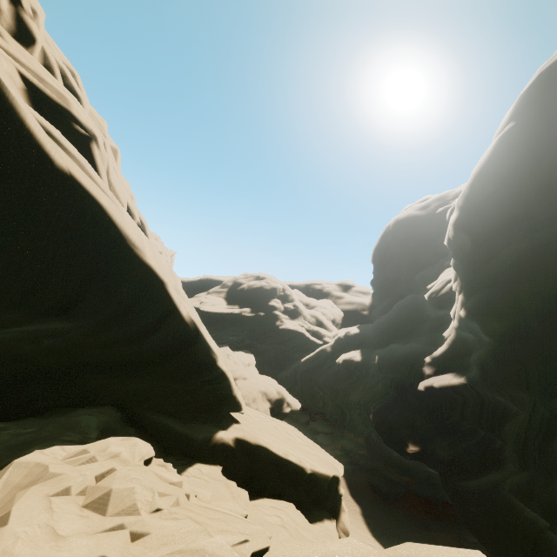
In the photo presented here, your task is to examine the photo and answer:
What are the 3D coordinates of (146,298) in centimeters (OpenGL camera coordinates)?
(-355, -53, -749)

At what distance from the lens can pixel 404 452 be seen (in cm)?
2617

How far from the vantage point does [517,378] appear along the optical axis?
18.2 m

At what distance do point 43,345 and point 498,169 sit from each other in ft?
94.0

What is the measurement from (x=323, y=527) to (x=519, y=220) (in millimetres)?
23312

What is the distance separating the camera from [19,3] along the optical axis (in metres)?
8.71

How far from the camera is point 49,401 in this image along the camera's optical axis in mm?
8898

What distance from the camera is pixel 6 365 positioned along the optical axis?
7.89 metres

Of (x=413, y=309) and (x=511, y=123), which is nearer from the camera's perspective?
(x=511, y=123)

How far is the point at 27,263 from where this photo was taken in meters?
5.90

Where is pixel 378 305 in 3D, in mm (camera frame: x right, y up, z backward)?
(28044, -7715, -78375)

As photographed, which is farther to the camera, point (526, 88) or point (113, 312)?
point (526, 88)

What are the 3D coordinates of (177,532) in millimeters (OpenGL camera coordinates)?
(-1117, -2820, -3096)

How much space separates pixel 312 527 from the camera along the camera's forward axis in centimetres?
841

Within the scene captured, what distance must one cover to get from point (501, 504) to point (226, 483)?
814 inches

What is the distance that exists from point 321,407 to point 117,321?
4994cm

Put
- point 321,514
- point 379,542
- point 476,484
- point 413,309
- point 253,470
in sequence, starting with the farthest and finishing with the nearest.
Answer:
point 413,309
point 379,542
point 476,484
point 321,514
point 253,470

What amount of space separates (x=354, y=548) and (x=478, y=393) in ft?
92.1

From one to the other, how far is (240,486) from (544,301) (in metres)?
20.2

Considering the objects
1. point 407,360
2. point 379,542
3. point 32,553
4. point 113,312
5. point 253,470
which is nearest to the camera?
point 32,553

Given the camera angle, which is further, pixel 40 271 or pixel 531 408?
pixel 531 408

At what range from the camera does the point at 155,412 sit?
9.84 meters

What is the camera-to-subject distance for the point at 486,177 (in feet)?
72.2
